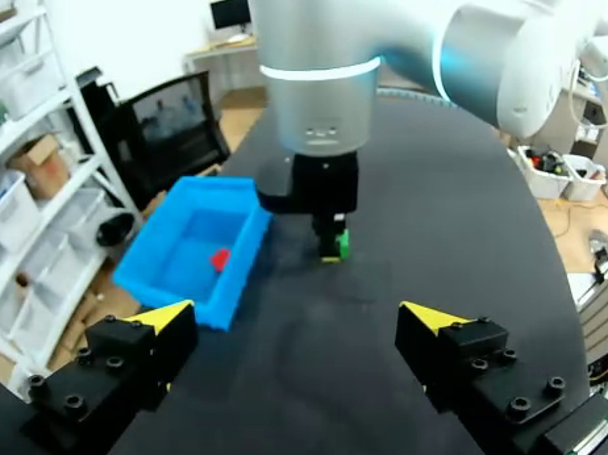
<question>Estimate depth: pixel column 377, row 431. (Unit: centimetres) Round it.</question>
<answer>Roughly 23 cm</answer>
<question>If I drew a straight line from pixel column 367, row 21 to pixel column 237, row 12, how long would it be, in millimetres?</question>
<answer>Roughly 3107 mm</answer>
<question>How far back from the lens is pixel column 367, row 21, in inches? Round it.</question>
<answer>Roughly 6 in</answer>
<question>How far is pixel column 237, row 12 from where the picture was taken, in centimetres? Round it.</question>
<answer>Roughly 226 cm</answer>
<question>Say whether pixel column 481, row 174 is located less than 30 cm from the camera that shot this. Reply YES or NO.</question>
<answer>NO</answer>
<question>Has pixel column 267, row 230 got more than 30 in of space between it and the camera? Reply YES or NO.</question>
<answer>NO</answer>
